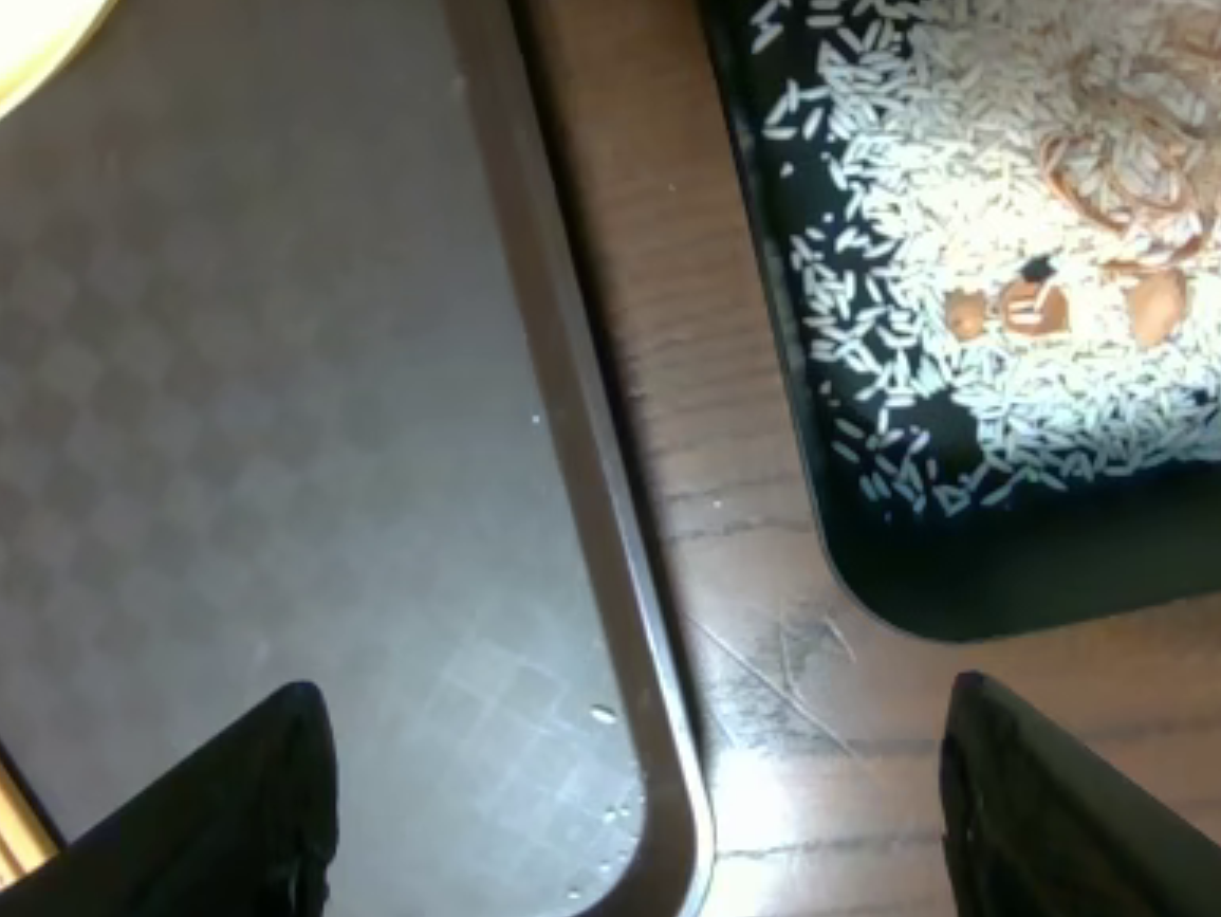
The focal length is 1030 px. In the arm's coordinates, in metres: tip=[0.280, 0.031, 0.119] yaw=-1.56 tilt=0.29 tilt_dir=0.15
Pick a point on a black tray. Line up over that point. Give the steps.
Black tray: pixel (1044, 572)
Spot straight below the gripper: (645, 464)
Offset right in the image ~ 0.080 m
Offset up in the image ~ -0.016 m
Image right, in the arm's axes = (cos(yaw), sin(yaw)) = (cos(-1.56), sin(-1.56)) = (0.011, -1.000)
Image up, in the arm's axes = (-sin(yaw), cos(yaw)) = (1.000, 0.011)
Move = offset right * image right + offset up * image up = 0.080 * (0.011, -1.000) + (-0.016) * (1.000, 0.011) = (-0.015, -0.080) m
Goal = tip + move = (0.280, 0.031) + (-0.015, -0.080) = (0.265, -0.049) m
Length of the move = sqrt((-0.015)**2 + (-0.080)**2) = 0.081 m
Lined up before moving (within 0.02 m)? 0.081 >= 0.02, so no
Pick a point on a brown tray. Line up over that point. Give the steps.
Brown tray: pixel (248, 461)
Spot straight below the gripper: (645, 464)
Offset right in the image ~ -0.088 m
Offset up in the image ~ -0.001 m
Image right, in the arm's axes = (cos(yaw), sin(yaw)) = (cos(-1.56), sin(-1.56)) = (0.011, -1.000)
Image up, in the arm's axes = (-sin(yaw), cos(yaw)) = (1.000, 0.011)
Move = offset right * image right + offset up * image up = -0.088 * (0.011, -1.000) + (-0.001) * (1.000, 0.011) = (-0.002, 0.088) m
Goal = tip + move = (0.280, 0.031) + (-0.002, 0.088) = (0.278, 0.119) m
Length of the move = sqrt((-0.002)**2 + 0.088**2) = 0.088 m
Lined up before moving (within 0.02 m)? 0.088 >= 0.02, so no
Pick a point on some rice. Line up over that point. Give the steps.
Rice: pixel (1136, 144)
Spot straight below the gripper: (645, 464)
Offset right in the image ~ 0.097 m
Offset up in the image ~ 0.068 m
Image right, in the arm's axes = (cos(yaw), sin(yaw)) = (cos(-1.56), sin(-1.56)) = (0.011, -1.000)
Image up, in the arm's axes = (-sin(yaw), cos(yaw)) = (1.000, 0.011)
Move = offset right * image right + offset up * image up = 0.097 * (0.011, -1.000) + 0.068 * (1.000, 0.011) = (0.069, -0.096) m
Goal = tip + move = (0.280, 0.031) + (0.069, -0.096) = (0.349, -0.065) m
Length of the move = sqrt(0.069**2 + (-0.096)**2) = 0.118 m
Lined up before moving (within 0.02 m)? 0.118 >= 0.02, so no
